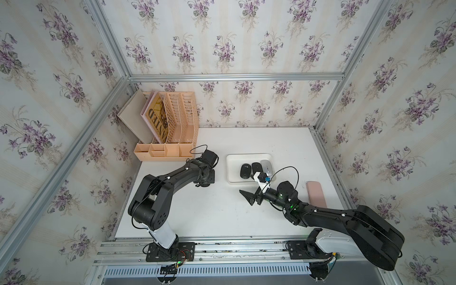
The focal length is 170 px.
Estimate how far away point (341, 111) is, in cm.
103.6
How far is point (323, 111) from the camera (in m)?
1.163
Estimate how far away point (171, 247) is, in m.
0.635
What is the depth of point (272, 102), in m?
1.136
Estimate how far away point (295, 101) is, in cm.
112.5
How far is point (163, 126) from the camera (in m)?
1.047
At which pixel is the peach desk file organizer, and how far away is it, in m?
(164, 125), 1.066 m
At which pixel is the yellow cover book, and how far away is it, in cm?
(155, 114), 96.6 cm
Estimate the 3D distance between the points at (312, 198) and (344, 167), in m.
0.315
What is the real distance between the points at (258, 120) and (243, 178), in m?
0.469
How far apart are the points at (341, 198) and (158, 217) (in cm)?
92.3
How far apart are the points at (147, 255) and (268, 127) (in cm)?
101.1
